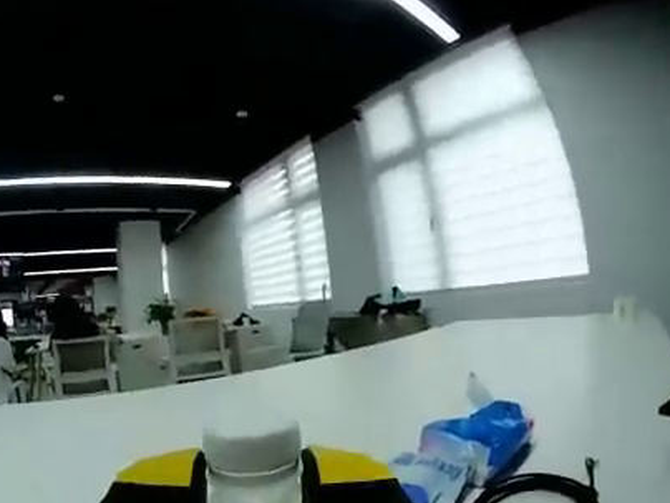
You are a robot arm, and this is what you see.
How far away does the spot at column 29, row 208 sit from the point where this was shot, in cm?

About 325.5 centimeters from the camera.

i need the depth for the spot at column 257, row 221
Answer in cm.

427.7 centimeters, roughly.

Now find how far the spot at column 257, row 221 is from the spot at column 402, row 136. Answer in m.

They're about 2.218 meters apart.

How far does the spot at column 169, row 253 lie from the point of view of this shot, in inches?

It's 193.5 inches away.

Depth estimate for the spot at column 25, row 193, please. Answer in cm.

The spot at column 25, row 193 sits about 316.4 centimeters away.

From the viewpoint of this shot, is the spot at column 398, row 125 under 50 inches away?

No

